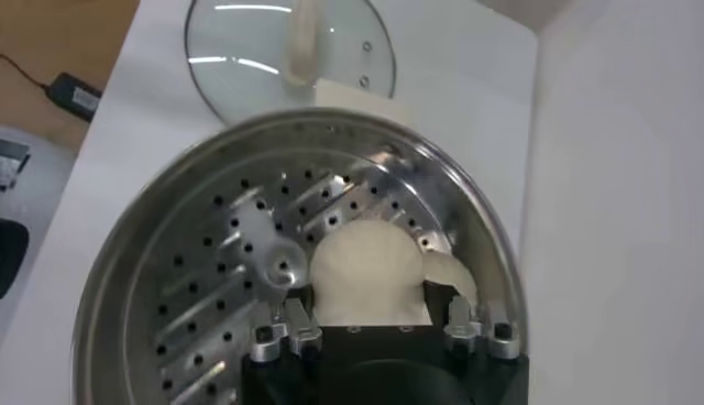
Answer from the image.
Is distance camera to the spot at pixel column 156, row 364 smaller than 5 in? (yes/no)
no
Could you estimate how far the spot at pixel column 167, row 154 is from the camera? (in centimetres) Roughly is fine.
about 43 cm
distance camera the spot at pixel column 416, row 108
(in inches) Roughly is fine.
about 21 in
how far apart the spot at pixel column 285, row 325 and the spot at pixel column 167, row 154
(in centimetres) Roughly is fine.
about 35 cm
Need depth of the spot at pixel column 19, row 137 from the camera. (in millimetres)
about 813 mm
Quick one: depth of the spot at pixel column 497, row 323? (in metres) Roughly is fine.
about 0.16 m
